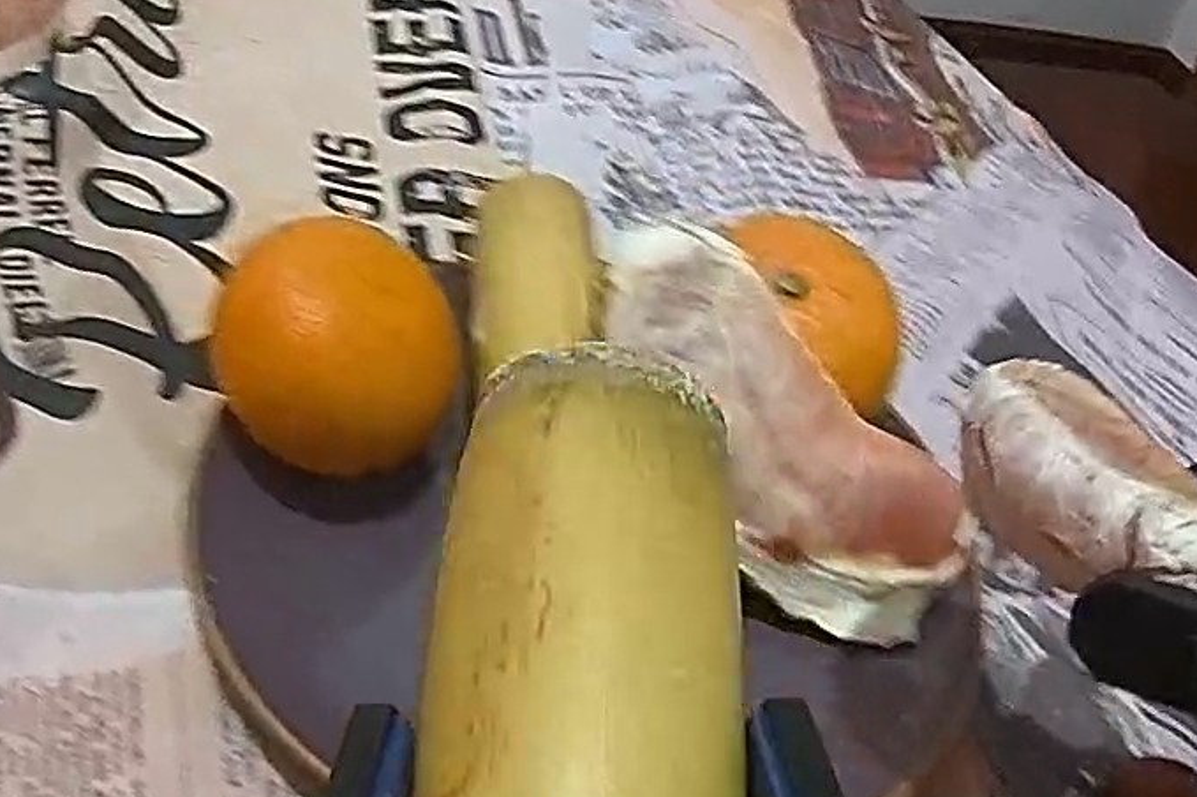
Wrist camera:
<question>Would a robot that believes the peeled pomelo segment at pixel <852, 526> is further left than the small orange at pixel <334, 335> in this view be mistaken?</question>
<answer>yes</answer>
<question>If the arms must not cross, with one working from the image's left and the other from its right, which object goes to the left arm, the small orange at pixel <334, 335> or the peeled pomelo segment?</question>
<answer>the small orange</answer>
